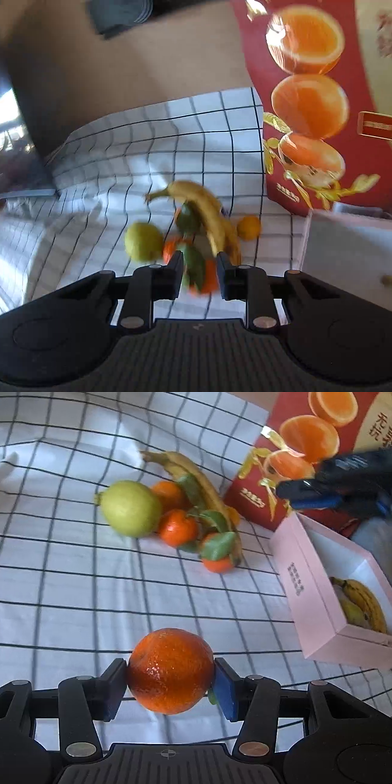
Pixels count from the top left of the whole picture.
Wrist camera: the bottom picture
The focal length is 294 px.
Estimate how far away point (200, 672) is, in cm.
12.7
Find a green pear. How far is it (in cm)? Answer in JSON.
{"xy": [131, 507], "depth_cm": 27.8}
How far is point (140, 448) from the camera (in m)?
0.348
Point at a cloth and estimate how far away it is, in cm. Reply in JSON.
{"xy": [9, 590], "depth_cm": 22.1}
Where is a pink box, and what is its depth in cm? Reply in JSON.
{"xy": [304, 586], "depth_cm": 31.7}
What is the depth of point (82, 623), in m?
0.228
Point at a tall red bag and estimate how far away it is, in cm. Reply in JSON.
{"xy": [343, 413], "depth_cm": 29.5}
